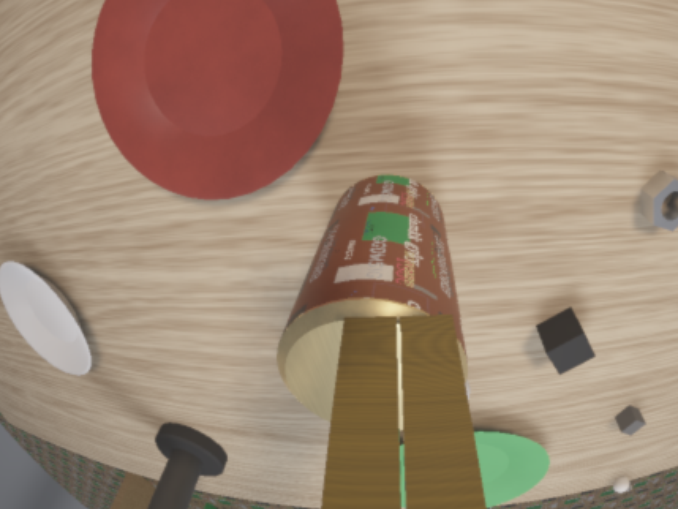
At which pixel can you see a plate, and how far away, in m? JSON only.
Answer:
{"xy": [217, 56], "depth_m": 0.190}

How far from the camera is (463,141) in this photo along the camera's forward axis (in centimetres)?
19.6

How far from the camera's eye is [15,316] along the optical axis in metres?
0.338

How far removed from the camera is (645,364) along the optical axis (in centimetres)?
25.4

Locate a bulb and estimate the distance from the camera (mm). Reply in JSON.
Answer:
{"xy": [621, 484], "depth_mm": 339}

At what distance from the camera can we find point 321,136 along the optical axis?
209 millimetres

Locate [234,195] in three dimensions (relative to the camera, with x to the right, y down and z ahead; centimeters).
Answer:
(-6.1, -3.3, 21.7)

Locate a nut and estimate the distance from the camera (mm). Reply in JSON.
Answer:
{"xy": [674, 206], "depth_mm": 179}

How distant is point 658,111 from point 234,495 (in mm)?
640

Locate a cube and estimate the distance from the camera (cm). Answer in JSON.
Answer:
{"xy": [629, 419], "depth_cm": 27.3}

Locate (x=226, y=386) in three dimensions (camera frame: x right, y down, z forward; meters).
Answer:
(-0.106, 0.120, 0.336)

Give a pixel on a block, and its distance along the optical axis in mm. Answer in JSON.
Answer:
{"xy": [565, 340], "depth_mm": 219}

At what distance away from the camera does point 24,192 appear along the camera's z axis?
10.63 inches

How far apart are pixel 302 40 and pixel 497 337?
230 millimetres

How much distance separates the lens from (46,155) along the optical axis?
247 millimetres

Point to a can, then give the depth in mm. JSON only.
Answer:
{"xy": [369, 279], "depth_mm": 121}

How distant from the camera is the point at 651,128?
6.54 inches

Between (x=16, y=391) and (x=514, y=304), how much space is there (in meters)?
0.771

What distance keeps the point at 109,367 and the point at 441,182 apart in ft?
1.261

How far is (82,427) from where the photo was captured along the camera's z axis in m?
0.481
